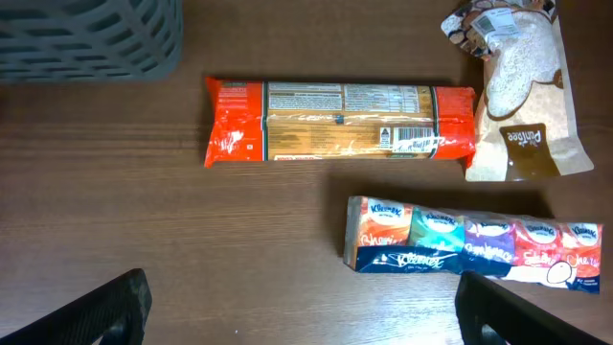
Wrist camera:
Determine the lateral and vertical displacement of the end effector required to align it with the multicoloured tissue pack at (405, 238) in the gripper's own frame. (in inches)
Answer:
3.7 in to the right, then 4.2 in down
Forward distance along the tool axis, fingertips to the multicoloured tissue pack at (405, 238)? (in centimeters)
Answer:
Around 16.9 cm
